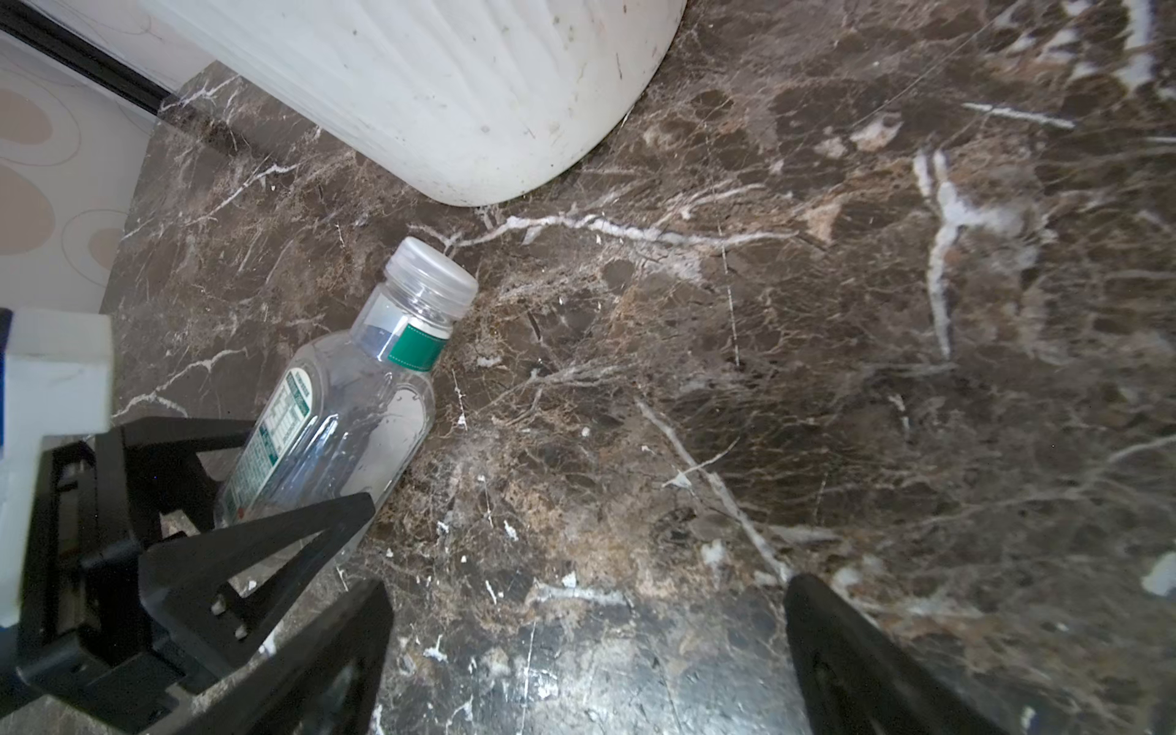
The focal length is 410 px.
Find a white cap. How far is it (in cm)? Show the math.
Pixel: (418, 269)
Opposite edges: (393, 254), (472, 300)
Span in the image = sqrt((472 - 393)^2 + (300 - 254)^2) = 91 px
Physical span: about 3.7 cm
Distance from the camera = focal length * physical span / span in the image = 410 * 3.7 / 91 = 16.7 cm
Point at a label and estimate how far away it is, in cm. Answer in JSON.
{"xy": [283, 419], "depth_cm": 18.3}
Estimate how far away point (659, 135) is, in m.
0.20
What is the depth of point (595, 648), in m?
0.16
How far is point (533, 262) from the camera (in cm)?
21.7
